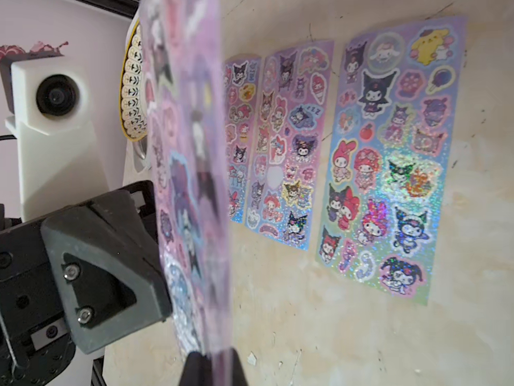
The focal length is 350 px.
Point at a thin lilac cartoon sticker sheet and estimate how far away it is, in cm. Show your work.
Location: (398, 80)
Opposite edges: (330, 144), (447, 161)
Apparent span = sqrt((447 - 330)^2 + (161 - 144)^2) = 118 px
Real span: about 8.4 cm
Depth = focal length * real span / apparent span = 350 * 8.4 / 118 = 24.9 cm
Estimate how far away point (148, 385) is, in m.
0.54
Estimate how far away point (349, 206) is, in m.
0.27
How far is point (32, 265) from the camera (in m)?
0.17
